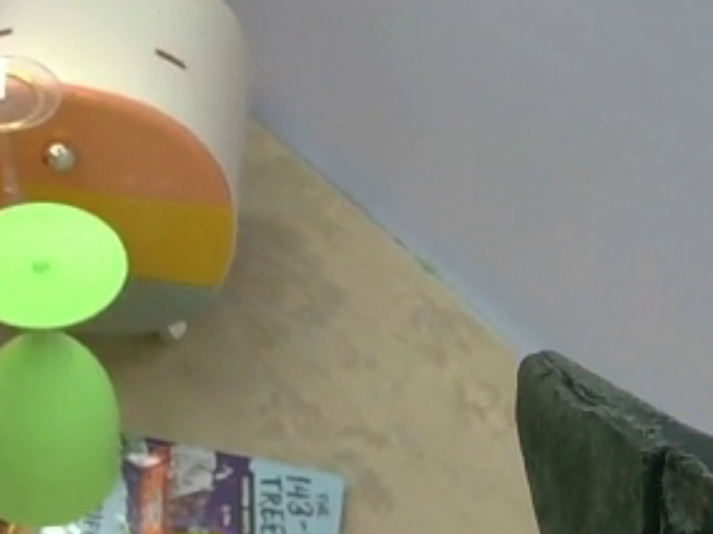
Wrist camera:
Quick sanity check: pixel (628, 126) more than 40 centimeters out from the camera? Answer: yep
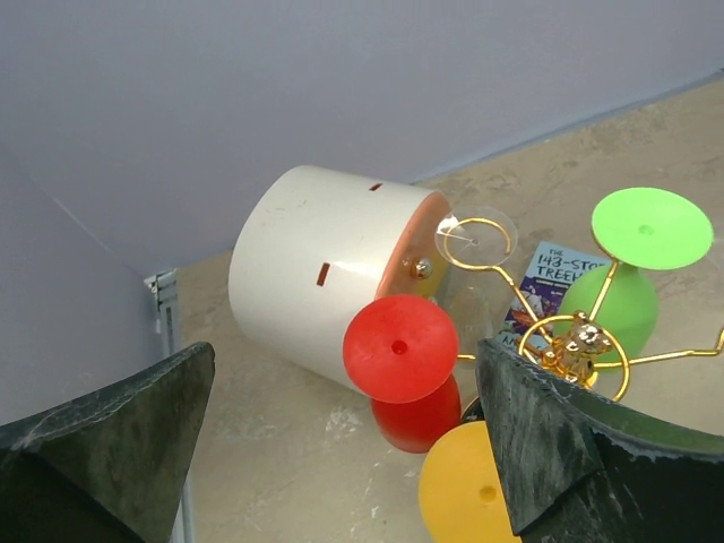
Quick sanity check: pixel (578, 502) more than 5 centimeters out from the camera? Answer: yep
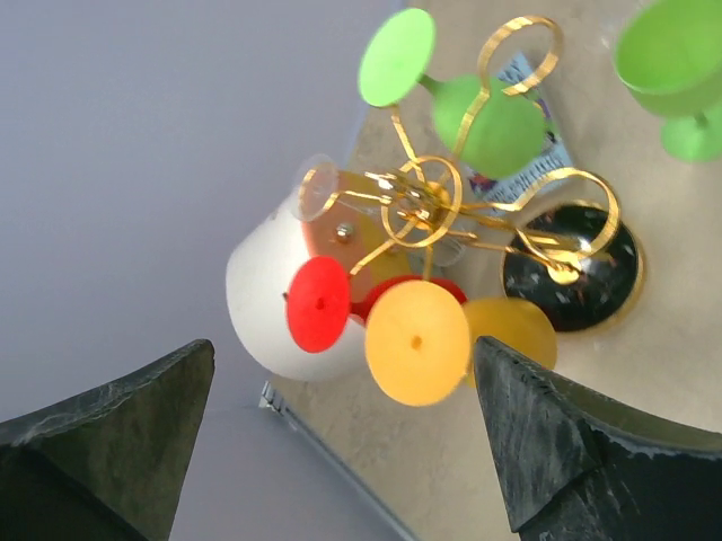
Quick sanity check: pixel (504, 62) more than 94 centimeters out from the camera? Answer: nope
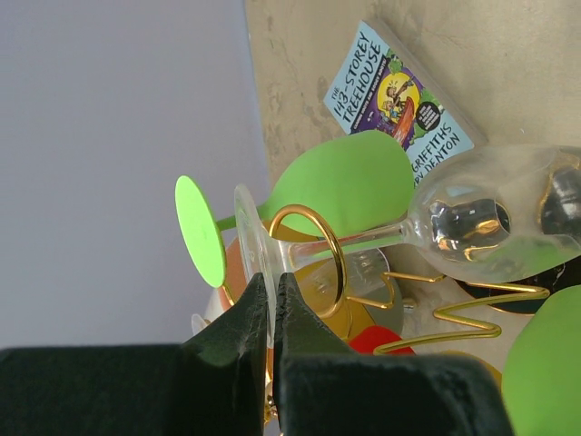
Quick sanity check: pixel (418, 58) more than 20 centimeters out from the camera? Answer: yep
